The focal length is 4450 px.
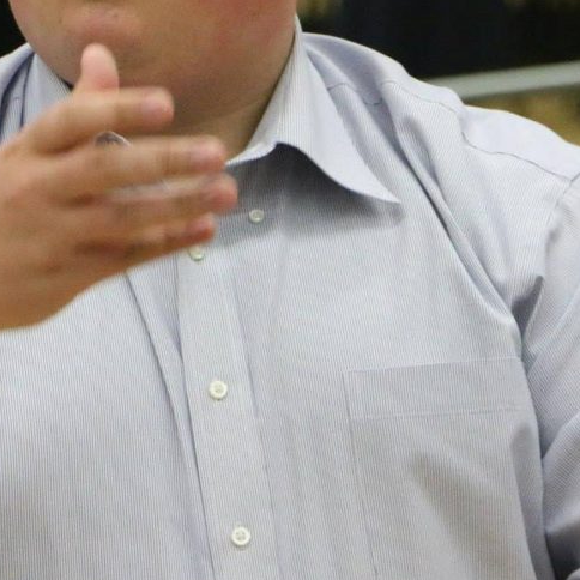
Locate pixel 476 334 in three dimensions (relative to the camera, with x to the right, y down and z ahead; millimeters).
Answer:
(127, 31, 3027)

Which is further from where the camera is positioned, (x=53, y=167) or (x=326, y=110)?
(x=326, y=110)

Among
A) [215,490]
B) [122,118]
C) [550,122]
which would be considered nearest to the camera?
[122,118]

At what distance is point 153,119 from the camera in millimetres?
2246

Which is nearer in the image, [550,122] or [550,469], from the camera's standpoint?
[550,469]

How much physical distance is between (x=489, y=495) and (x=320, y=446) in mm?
123

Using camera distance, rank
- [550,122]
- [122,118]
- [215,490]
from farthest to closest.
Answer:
1. [550,122]
2. [215,490]
3. [122,118]

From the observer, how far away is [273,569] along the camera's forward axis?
2840mm

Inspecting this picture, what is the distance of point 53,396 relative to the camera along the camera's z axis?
2862mm

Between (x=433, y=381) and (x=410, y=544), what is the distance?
0.12 m

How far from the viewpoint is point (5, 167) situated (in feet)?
7.62

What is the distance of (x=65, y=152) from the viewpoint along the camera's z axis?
2.28 m

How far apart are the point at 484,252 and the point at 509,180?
0.09 m

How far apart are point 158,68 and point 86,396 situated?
0.75ft

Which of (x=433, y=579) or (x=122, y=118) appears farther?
(x=433, y=579)

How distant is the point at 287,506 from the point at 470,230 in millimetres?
327

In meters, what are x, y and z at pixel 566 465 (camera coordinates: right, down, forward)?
(0.19, 0.12, 3.03)

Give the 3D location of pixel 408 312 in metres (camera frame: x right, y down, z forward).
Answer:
(0.08, 0.02, 3.03)

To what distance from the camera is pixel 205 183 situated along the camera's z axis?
2286 millimetres

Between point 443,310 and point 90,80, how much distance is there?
70 cm

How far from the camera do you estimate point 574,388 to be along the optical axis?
9.99 ft

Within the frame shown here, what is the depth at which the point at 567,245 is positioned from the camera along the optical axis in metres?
3.12

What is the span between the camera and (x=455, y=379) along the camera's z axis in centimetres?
297
